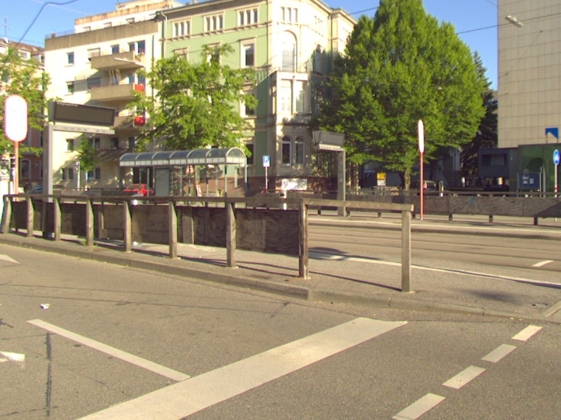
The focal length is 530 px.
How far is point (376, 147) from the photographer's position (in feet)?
123

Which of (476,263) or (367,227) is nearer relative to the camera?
(476,263)

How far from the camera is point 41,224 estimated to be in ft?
41.1

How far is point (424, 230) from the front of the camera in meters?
15.9

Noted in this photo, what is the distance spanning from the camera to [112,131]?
13658 millimetres

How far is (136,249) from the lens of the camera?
10372mm

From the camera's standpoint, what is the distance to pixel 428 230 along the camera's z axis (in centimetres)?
1581

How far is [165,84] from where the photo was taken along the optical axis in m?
38.1

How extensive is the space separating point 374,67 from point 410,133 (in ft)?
25.2

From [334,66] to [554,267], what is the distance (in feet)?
113

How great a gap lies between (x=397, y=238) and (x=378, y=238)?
0.55m

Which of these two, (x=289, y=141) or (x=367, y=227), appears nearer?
(x=367, y=227)

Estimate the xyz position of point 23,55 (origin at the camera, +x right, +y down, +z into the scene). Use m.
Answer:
(-24.44, -14.27, 49.47)

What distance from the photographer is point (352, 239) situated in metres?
13.8

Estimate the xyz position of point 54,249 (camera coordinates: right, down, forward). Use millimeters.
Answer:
(-4582, 780, 10842)

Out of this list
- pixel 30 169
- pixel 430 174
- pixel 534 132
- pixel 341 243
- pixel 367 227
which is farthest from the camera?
pixel 430 174

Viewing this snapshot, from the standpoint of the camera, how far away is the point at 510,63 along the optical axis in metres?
37.9

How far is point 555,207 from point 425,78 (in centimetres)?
1875

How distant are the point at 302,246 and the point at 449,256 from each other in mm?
4431

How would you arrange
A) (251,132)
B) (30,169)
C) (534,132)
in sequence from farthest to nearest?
(30,169), (251,132), (534,132)

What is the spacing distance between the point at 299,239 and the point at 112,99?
43201 millimetres

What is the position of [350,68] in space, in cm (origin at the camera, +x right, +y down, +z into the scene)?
(527, -1035, 3920)
